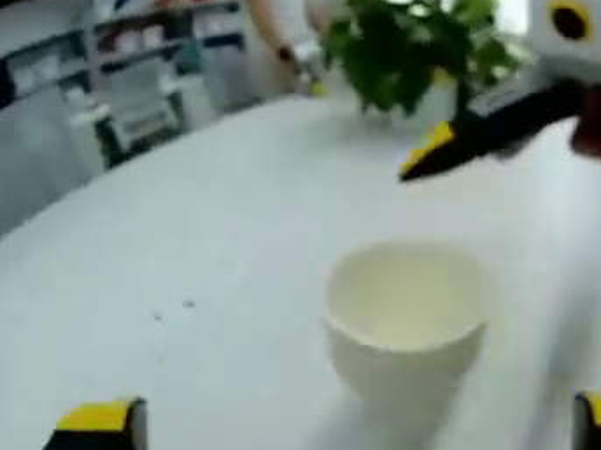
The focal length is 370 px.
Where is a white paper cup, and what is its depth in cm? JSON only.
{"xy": [381, 345], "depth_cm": 13.7}
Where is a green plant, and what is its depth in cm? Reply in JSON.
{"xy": [391, 48], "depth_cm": 56.3}
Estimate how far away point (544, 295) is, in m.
0.30
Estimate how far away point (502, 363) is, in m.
0.24
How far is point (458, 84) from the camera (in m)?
0.67
